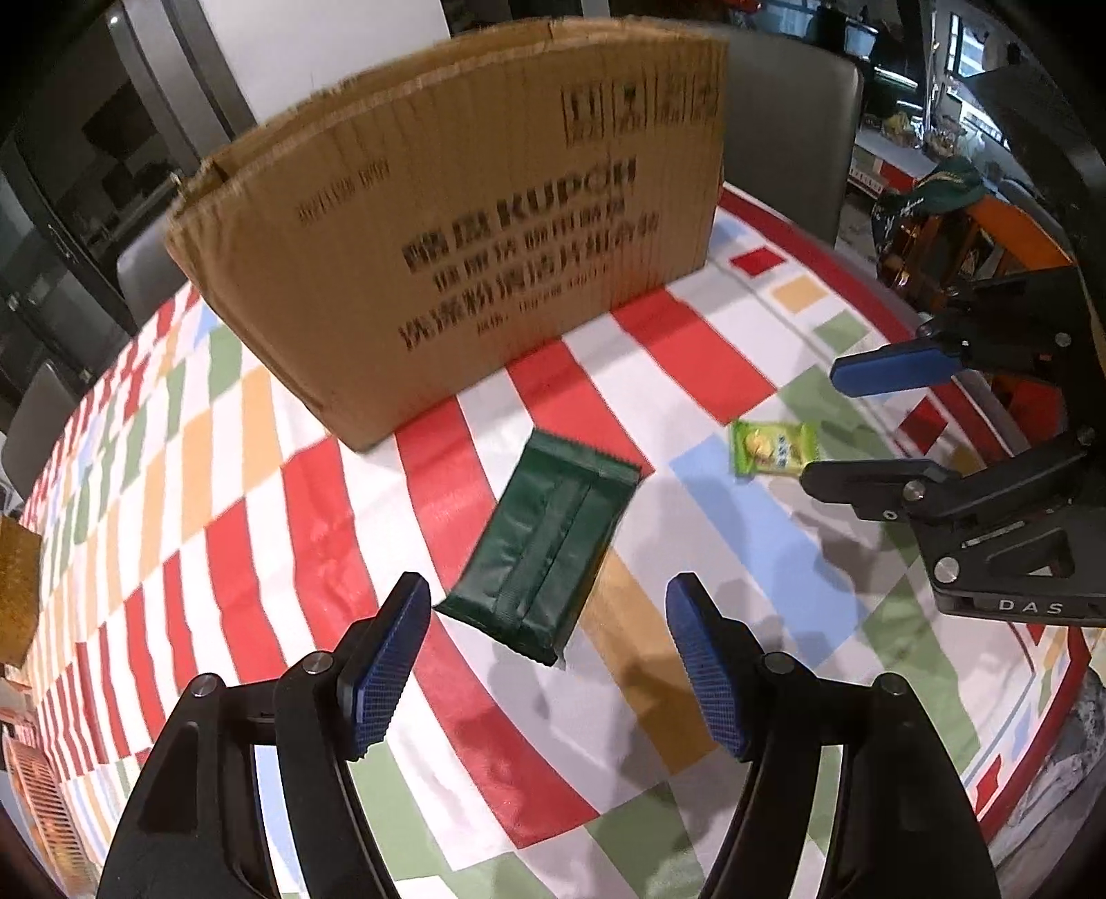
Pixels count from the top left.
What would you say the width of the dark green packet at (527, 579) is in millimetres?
47mm
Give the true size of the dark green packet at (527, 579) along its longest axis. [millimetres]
86mm
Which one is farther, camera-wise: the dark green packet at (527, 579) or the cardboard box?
the dark green packet
